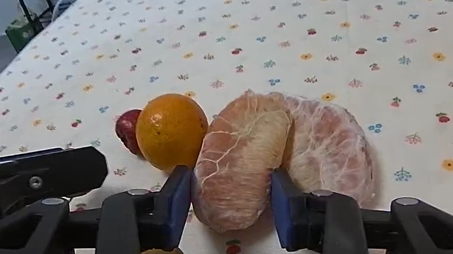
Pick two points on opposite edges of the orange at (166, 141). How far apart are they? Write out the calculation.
True size ≈ 3.8 cm
Endpoints: (157, 167), (182, 95)
Apparent size = √((182 − 157)² + (167 − 95)²) = 76 px
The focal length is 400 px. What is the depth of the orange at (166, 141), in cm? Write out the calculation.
Depth = focal length × true size / apparent size = 400 × 3.8 / 76 = 20.0 cm
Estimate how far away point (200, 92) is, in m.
0.257
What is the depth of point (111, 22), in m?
0.388
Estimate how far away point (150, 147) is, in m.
0.188
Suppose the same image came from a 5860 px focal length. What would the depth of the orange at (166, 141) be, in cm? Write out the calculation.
Depth = focal length × true size / apparent size = 5860 × 3.8 / 76 = 293.0 cm
